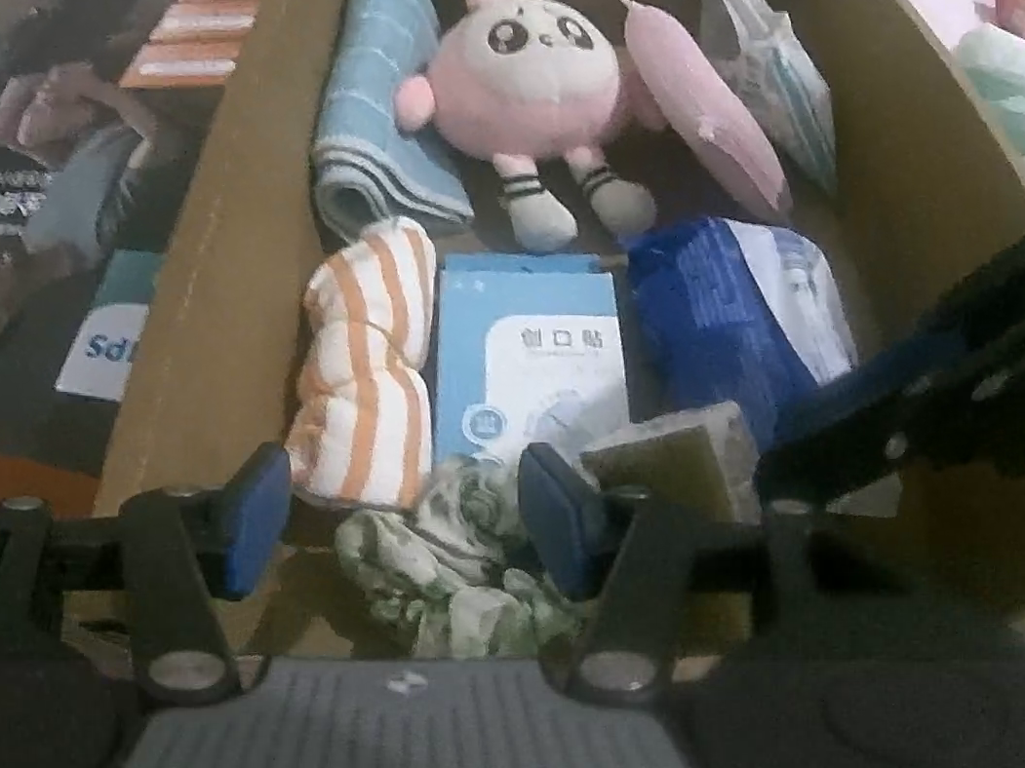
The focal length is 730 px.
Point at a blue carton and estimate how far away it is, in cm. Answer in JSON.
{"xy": [530, 356], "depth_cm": 27.1}
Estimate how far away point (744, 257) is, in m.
0.256
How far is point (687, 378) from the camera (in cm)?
24.4
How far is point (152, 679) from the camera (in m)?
0.058
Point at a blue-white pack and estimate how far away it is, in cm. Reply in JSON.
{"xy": [739, 307], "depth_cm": 24.4}
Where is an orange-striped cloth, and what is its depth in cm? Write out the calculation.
Location: (369, 365)
Edges: (304, 361), (423, 364)
Size in pixels = √((423 − 304)² + (364 − 361)²) = 119 px
Real size ≈ 4.4 cm
Depth = focal length × real size / size in pixels = 730 × 4.4 / 119 = 27.0 cm
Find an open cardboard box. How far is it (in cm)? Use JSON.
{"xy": [242, 93], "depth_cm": 23.8}
